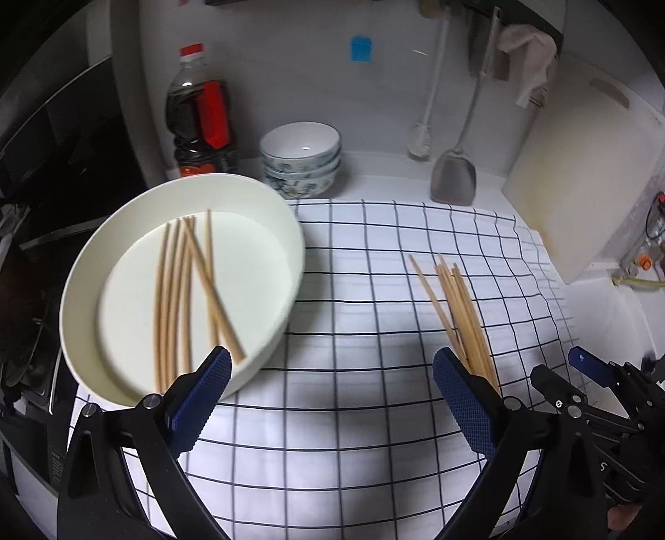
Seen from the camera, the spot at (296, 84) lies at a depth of 309 mm.
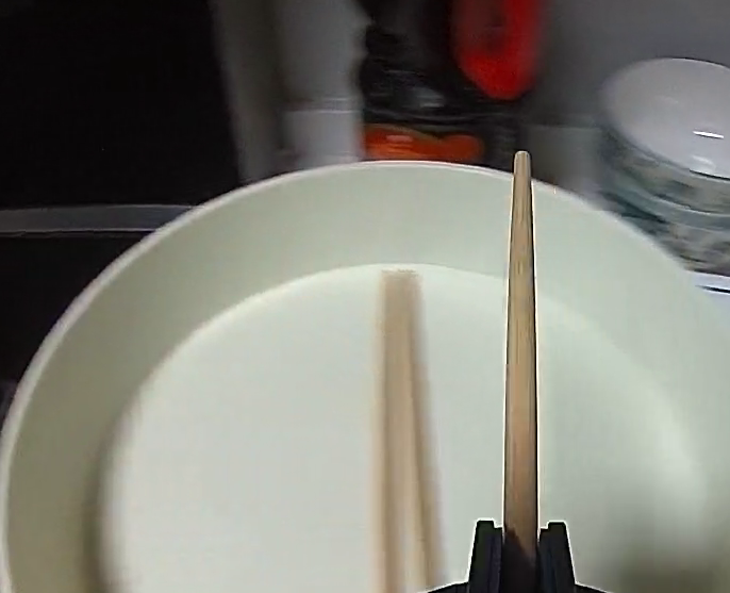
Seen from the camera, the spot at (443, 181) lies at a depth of 308 mm.
